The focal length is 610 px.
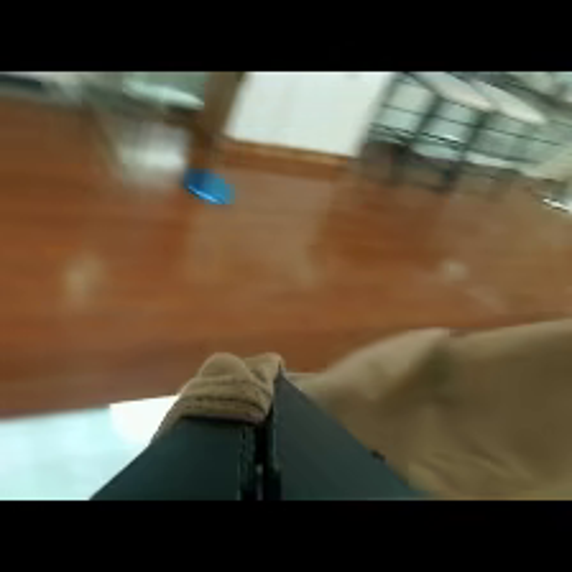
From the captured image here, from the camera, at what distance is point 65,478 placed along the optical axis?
2.370 ft

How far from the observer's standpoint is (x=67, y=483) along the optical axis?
71.8 centimetres

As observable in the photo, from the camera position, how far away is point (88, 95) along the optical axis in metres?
1.69

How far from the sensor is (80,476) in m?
0.73

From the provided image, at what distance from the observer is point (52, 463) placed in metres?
0.73

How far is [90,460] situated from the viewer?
751mm
